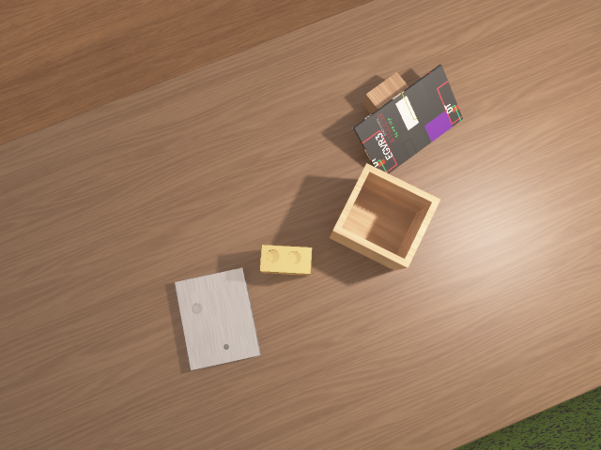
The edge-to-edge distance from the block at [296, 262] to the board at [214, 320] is 2.5 cm.
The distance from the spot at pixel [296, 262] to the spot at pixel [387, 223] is 14.4 cm.
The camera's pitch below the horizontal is 83°.
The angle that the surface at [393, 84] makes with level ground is 0°.
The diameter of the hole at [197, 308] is 1.4 cm.
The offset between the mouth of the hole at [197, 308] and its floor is 0.6 cm.
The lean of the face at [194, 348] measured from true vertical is 90°.
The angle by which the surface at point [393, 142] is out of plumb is 54°.
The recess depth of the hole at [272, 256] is 0.9 cm.
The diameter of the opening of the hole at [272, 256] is 1.6 cm.
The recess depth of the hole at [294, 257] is 0.6 cm.
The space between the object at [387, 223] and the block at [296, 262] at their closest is 3.0 cm.
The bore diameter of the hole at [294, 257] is 1.6 cm.
